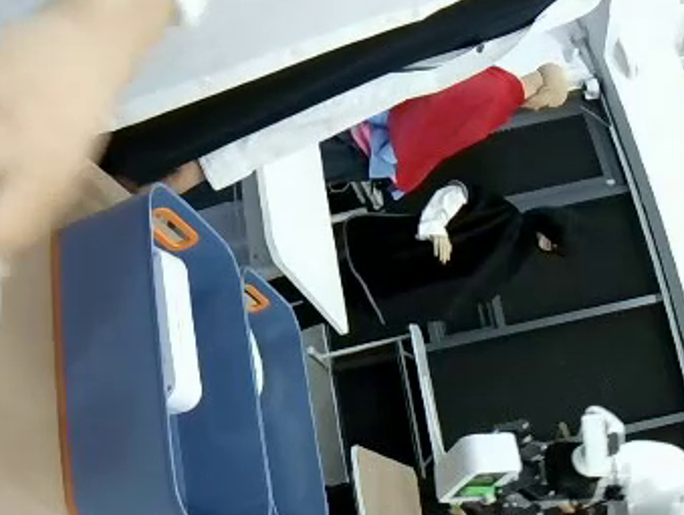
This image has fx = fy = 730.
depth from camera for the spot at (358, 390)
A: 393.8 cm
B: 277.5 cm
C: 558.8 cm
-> A
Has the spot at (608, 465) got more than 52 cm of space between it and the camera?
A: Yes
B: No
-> A
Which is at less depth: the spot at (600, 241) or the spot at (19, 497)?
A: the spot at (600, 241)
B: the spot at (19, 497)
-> B
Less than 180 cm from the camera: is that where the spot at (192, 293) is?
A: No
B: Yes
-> B
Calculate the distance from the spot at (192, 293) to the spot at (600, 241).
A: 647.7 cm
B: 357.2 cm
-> B
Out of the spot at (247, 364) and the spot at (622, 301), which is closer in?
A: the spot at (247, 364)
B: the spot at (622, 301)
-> A
